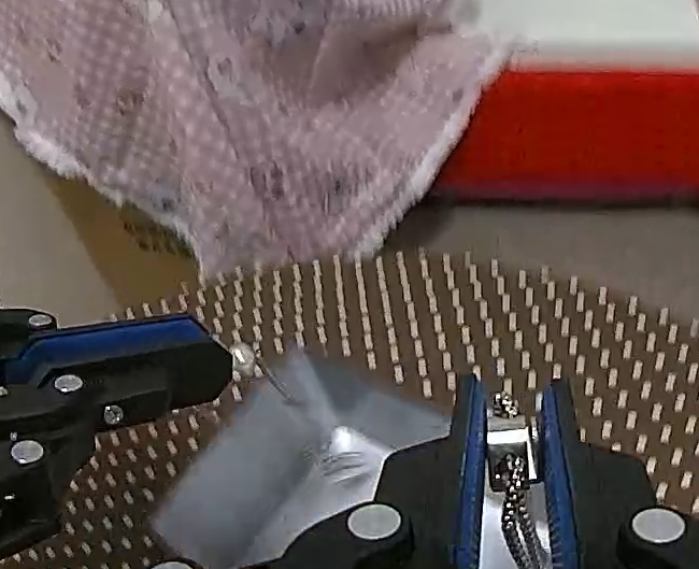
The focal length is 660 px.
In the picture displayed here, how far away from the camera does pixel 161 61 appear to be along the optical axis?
29.24 inches

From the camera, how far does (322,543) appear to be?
0.076 meters

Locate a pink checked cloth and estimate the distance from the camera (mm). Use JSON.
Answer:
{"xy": [210, 27], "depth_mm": 752}

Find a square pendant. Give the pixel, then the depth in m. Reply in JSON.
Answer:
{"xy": [510, 446], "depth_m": 0.111}

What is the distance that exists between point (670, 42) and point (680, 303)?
0.480 m

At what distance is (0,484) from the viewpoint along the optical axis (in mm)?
108

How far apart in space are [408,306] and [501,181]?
38.70 inches

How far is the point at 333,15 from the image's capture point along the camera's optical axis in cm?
91.6

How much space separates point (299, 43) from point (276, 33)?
0.052 m

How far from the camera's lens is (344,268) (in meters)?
0.367

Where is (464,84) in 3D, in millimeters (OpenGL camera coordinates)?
(195, 352, -1121)

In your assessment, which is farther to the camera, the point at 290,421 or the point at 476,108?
the point at 476,108

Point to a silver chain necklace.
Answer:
[524, 531]

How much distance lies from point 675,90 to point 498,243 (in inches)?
18.34

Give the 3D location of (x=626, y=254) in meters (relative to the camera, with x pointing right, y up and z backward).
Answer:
(0.533, 0.055, -1.206)

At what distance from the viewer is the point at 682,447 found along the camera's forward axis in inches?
9.67

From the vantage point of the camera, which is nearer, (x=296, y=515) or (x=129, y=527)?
(x=296, y=515)

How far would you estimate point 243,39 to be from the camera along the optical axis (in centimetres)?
81.1

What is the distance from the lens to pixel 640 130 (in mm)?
1092

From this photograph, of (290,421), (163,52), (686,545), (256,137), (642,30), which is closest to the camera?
(686,545)
